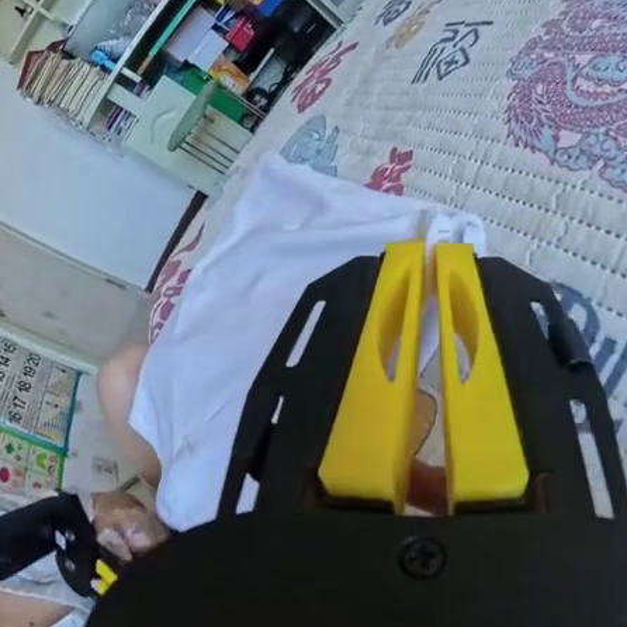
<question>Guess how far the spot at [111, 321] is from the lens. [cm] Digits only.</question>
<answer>228.2</answer>
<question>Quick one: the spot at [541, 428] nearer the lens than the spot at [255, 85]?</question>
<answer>Yes.</answer>
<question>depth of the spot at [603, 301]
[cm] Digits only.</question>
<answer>12.4</answer>
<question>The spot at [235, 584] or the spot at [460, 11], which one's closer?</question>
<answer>spot at [235, 584]</answer>
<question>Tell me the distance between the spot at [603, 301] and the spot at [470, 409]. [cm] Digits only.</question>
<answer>10.1</answer>
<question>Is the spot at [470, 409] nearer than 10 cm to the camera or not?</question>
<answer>Yes.</answer>
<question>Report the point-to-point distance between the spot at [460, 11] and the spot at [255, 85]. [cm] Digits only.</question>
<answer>220.4</answer>
